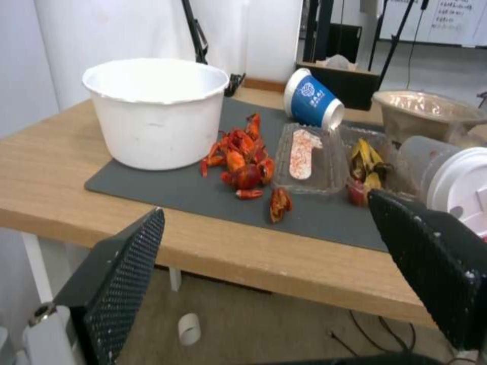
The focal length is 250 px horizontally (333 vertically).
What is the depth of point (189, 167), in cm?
36.0
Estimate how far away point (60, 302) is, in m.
0.07
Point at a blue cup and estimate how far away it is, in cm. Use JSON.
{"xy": [310, 103], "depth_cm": 49.4}
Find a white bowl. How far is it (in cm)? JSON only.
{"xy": [158, 105], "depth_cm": 29.4}
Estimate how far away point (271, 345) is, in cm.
93.5
